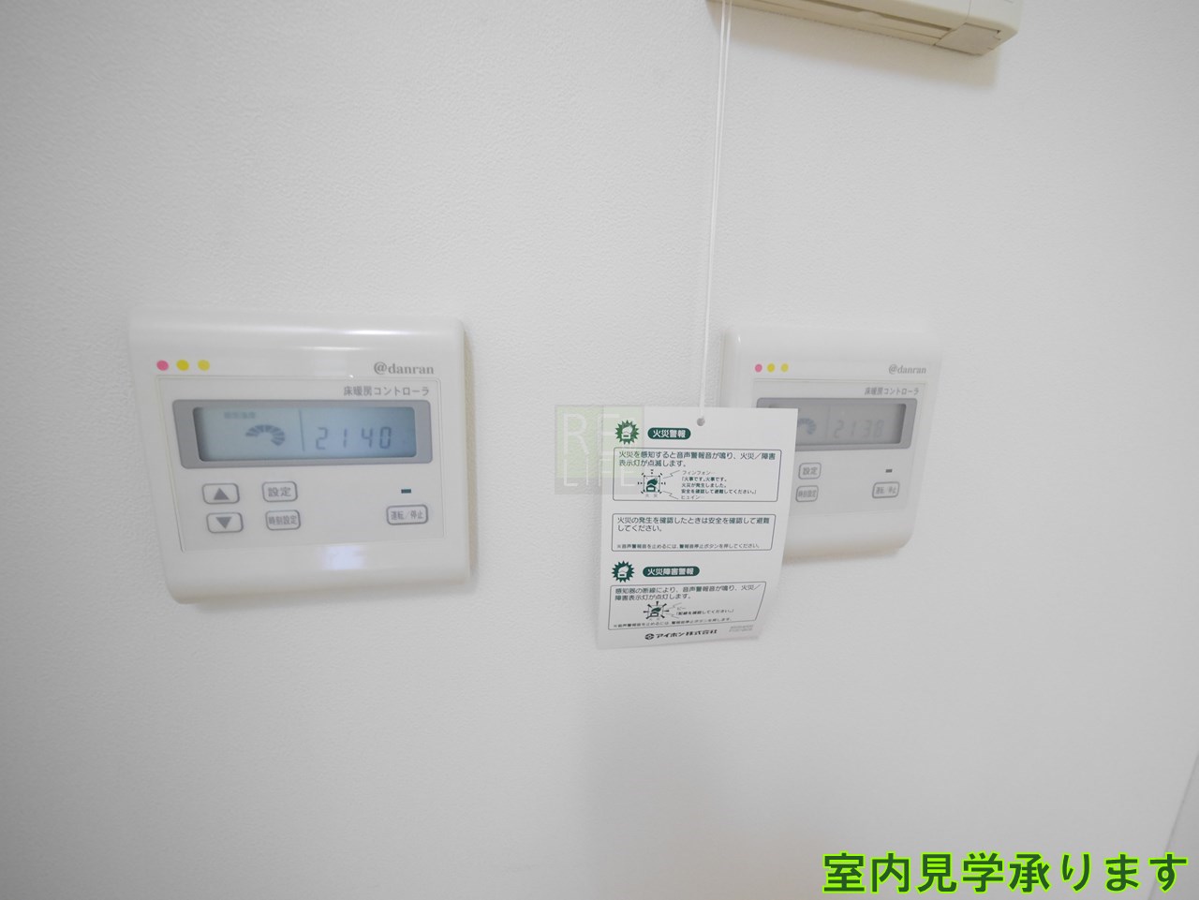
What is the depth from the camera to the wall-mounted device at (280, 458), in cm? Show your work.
Edge pixels: (146, 456), (472, 456)
True size across the view ~ 14.2 cm
Size in pixels = 472 - 146 = 326 px
Focal length ~ 490 px
Depth = focal length * true size / size in pixels = 490 * 14.2 / 326 = 21.3 cm
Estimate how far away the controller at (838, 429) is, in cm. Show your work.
Edge pixels: (826, 328), (826, 557)
True size across the view ~ 12.4 cm
Size in pixels = 557 - 328 = 229 px
Depth = focal length * true size / size in pixels = 490 * 12.4 / 229 = 26.5 cm
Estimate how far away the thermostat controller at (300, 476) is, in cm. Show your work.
Edge pixels: (146, 457), (472, 457)
True size across the view ~ 14.2 cm
Size in pixels = 472 - 146 = 326 px
Depth = focal length * true size / size in pixels = 490 * 14.2 / 326 = 21.3 cm
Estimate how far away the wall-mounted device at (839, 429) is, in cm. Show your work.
Edge pixels: (829, 328), (829, 557)
True size across the view ~ 12.3 cm
Size in pixels = 557 - 328 = 229 px
Depth = focal length * true size / size in pixels = 490 * 12.3 / 229 = 26.3 cm
